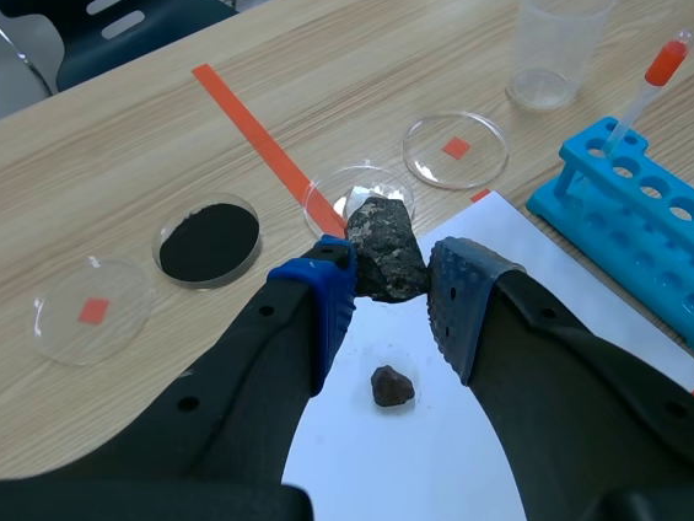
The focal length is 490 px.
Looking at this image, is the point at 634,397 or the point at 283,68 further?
the point at 283,68

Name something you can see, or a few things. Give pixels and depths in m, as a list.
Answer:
- dark grey mineral [383, 248]: 0.140 m

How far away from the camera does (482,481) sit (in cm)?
28.3

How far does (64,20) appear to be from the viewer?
1017 mm

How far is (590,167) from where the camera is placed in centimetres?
31.5

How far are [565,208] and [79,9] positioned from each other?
110.4 centimetres

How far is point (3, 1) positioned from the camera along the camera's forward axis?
3.044 ft

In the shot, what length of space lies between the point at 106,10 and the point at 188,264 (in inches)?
38.16

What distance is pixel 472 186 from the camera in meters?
0.406

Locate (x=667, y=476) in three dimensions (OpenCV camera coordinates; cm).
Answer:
(4.4, 3.0, 6.5)

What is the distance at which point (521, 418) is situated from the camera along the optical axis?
0.335 ft

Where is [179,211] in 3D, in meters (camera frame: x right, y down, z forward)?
(-0.144, -0.042, 0.418)

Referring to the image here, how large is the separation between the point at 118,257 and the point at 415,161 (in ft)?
0.866

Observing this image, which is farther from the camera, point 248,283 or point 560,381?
point 248,283

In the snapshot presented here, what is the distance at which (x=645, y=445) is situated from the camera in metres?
0.068

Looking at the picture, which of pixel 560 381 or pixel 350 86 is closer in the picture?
pixel 560 381

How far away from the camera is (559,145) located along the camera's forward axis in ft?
1.389

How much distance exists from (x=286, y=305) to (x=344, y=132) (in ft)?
1.224
